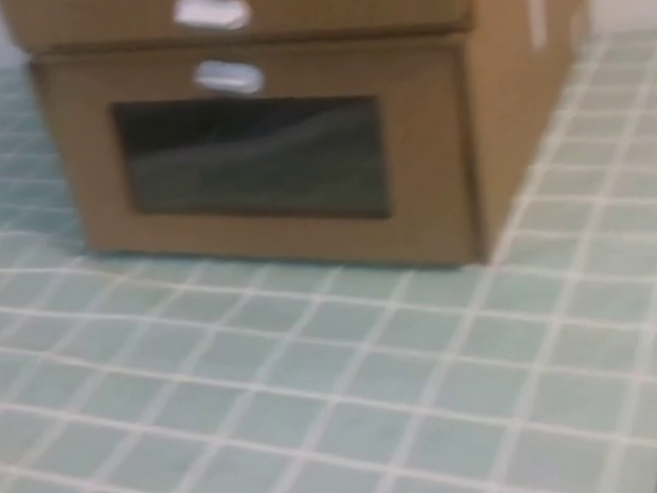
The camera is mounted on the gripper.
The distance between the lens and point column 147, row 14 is 515 mm.
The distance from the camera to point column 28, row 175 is 766 mm.
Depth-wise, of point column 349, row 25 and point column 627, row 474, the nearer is point column 627, row 474.
